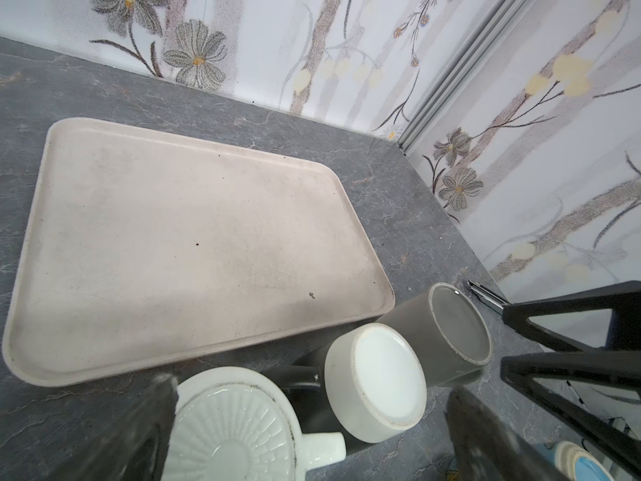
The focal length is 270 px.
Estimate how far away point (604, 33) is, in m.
0.50
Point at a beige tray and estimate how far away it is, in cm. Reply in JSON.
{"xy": [186, 242], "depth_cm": 28.7}
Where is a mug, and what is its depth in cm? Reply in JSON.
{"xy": [441, 323], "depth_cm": 24.3}
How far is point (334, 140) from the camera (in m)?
0.59
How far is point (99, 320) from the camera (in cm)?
21.4
